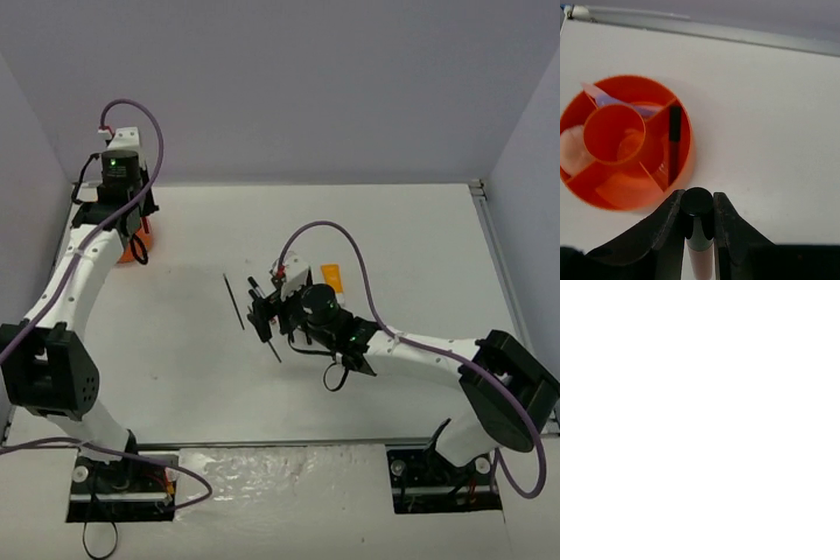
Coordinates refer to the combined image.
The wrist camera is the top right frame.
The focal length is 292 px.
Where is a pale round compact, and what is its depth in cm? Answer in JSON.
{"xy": [573, 145], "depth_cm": 31.1}
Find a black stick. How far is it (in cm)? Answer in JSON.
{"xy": [674, 133], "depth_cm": 32.1}
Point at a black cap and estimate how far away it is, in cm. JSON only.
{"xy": [697, 200], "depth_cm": 12.1}
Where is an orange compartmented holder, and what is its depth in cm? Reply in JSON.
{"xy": [576, 182], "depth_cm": 30.7}
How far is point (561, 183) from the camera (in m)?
0.40
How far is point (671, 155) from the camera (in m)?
0.33
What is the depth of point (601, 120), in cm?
30.6
